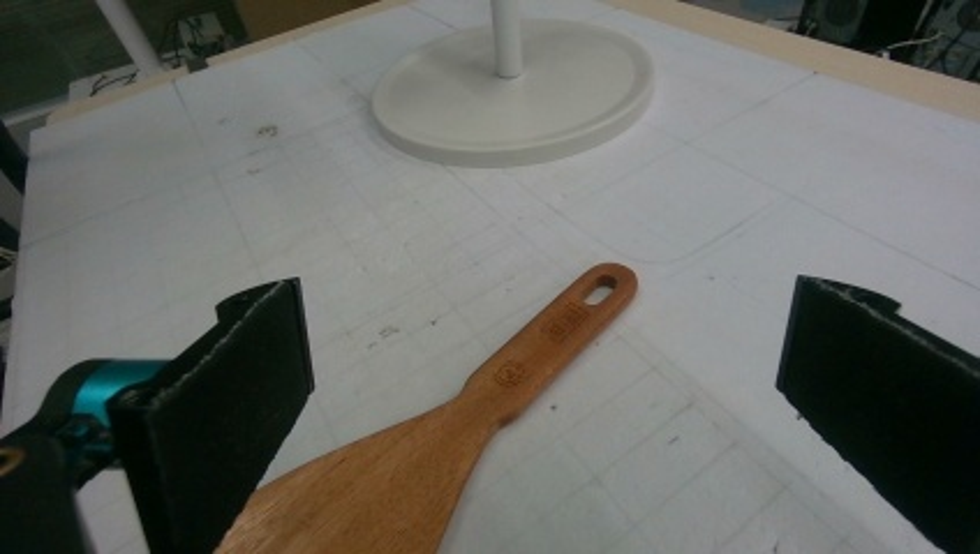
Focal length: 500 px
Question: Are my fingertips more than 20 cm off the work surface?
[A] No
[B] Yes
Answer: [A] No

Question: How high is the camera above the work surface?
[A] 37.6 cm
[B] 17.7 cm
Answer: [B] 17.7 cm

